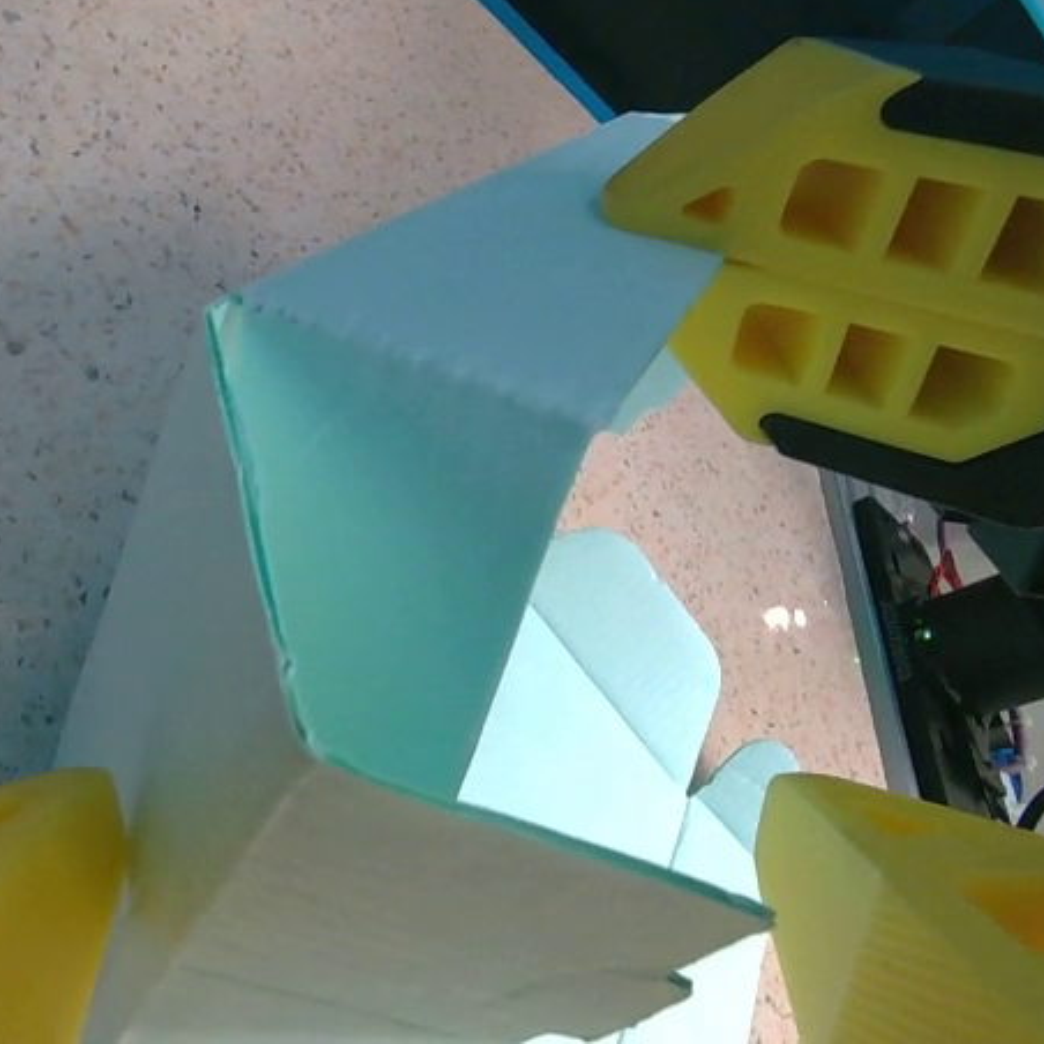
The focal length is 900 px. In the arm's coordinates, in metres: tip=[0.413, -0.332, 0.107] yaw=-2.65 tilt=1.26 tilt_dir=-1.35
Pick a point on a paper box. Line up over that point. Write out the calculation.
Paper box: at (382, 560)
Where the gripper would land: (86, 961)
Error right in the picture ≈ -0.021 m, after correcting for the viewing angle (in raw pixels, the point is right of the landing spot)
Error up in the picture ≈ 0.014 m
Picture right, in the arm's axes = (cos(yaw), sin(yaw)) = (cos(-2.65), sin(-2.65)) = (-0.882, -0.472)
Picture up, in the arm's axes = (-sin(yaw), cos(yaw)) = (0.472, -0.882)
Move = error right × picture right + error up × picture up = -0.021 × (-0.882, -0.472) + 0.014 × (0.472, -0.882) = (0.025, -0.002) m
Target = tip + move = (0.413, -0.332) + (0.025, -0.002) = (0.438, -0.334) m
Length of the move = √(0.025² + (-0.002)²) = 0.025 m
Lined up already (within 0.02 m)? 0.025 ≥ 0.02, so no
